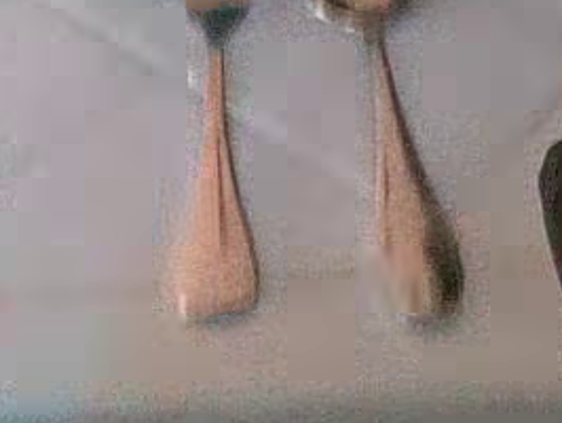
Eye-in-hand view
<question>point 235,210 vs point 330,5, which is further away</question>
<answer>Point 330,5</answer>
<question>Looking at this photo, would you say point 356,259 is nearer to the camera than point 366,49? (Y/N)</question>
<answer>Y</answer>
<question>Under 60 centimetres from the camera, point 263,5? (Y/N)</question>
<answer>Y</answer>
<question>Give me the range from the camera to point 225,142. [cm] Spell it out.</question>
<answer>Twenty-four centimetres</answer>
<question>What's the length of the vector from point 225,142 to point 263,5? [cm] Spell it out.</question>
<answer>Eight centimetres</answer>
